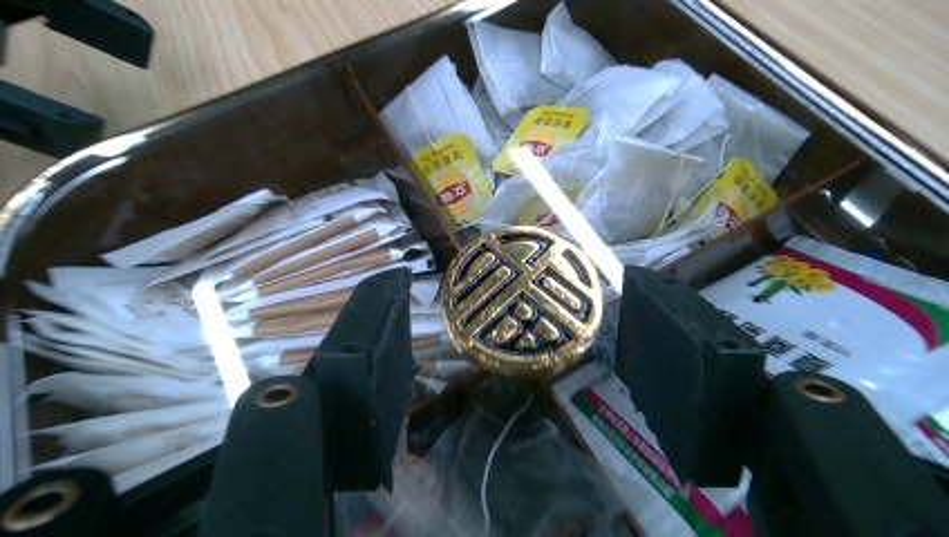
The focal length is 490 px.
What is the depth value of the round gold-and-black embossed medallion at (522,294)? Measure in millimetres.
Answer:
I'd say 95 millimetres.
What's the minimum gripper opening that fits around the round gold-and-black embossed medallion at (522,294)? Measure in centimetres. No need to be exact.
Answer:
I'd say 3 centimetres.
